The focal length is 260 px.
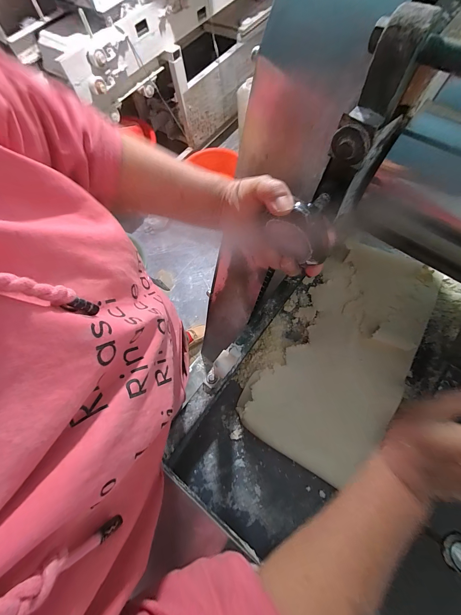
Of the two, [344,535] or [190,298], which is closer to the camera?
[344,535]

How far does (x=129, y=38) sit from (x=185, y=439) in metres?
1.625

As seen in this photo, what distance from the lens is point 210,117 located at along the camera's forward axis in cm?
174.6

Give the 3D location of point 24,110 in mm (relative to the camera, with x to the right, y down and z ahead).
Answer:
(-159, -152, 201)

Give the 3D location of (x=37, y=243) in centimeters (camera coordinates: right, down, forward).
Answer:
(-11.3, -3.7, 15.3)

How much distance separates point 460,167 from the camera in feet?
0.833

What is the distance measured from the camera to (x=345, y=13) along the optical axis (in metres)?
0.276

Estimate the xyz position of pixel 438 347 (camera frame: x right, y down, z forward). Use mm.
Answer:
(437, 84, 547)

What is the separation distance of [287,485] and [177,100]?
6.365ft

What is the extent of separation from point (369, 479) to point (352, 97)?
35.6 centimetres

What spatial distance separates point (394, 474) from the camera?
0.232 metres

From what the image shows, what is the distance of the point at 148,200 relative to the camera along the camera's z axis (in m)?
0.318

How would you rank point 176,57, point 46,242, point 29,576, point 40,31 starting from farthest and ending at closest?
point 176,57, point 40,31, point 46,242, point 29,576

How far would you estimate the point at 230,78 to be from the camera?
5.694 feet

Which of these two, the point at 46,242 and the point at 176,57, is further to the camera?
the point at 176,57

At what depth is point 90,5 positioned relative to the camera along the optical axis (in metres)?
1.086

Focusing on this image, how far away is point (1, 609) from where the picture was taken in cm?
10.0

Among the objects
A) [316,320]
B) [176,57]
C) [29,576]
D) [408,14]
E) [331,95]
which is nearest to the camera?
[29,576]

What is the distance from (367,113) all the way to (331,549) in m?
0.375

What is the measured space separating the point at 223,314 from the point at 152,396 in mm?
360

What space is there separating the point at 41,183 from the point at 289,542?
354 millimetres

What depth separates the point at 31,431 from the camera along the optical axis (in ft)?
0.406

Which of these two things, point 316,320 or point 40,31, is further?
point 40,31
